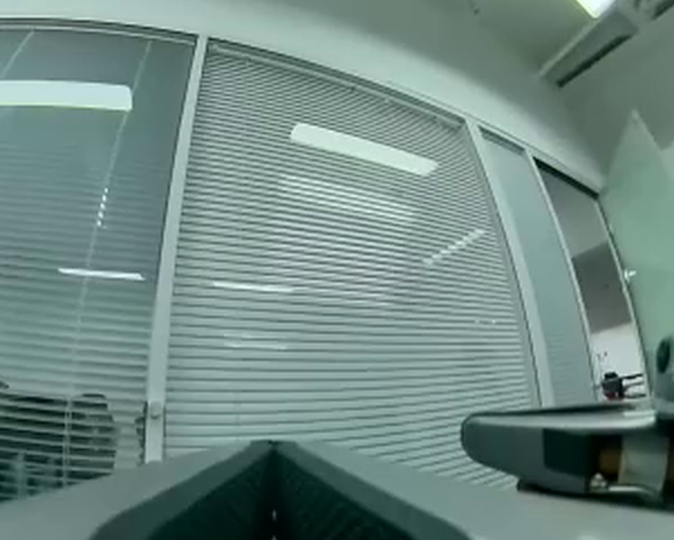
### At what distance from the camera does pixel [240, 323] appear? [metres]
From the lens, pixel [240, 323] is about 0.681 metres away.

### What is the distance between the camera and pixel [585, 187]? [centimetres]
Along the camera's viewing axis, pixel [585, 187] is 214.9 centimetres out.

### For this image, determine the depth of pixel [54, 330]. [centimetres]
Pixel [54, 330] lies at roughly 49.5 centimetres from the camera.

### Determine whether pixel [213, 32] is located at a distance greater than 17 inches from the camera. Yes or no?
Yes.

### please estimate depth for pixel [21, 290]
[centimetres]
The distance between the lens and pixel [21, 290] is 48.5 centimetres.

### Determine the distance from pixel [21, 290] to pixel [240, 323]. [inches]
The actual distance between pixel [21, 290] and pixel [240, 323] is close to 18.1 inches.

